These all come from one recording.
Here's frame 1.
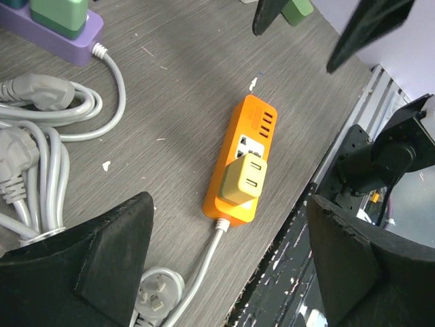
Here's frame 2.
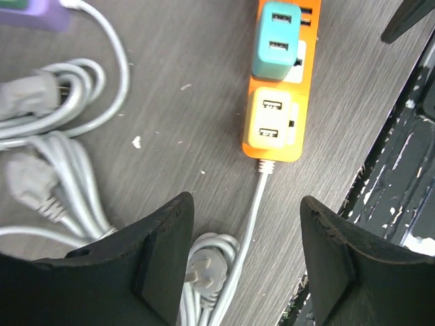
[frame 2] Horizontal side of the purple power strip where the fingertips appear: right
